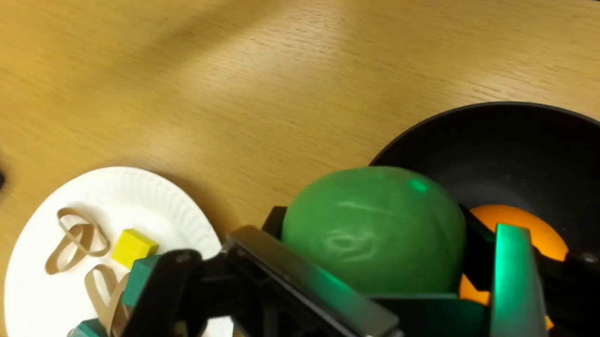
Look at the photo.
Operator: Tell me the distance between the camera and the surface at column 222, row 191. Answer in inches. Round it. Don't use digits.
Robot: Twelve inches
Operator: Is it the case that the surface at column 265, row 236 lies farther from the camera than the surface at column 154, row 160? Reply YES or NO.
Robot: NO
Operator: The surface at column 31, row 94 and the surface at column 543, row 147: distance? Answer in inches. Round it. Don't use digits.
Robot: Nineteen inches
Operator: Is it the case that the surface at column 299, row 51 lies farther from the camera than the surface at column 31, row 94? Reply YES or NO.
Robot: NO
Operator: checking depth order, the surface at column 543, row 147 or the surface at column 538, row 307 nearer the camera?
Robot: The surface at column 538, row 307
Operator: The surface at column 299, row 51 to the surface at column 265, row 236, how far? Answer in inches. Round it. Don't use digits.
Robot: Nine inches
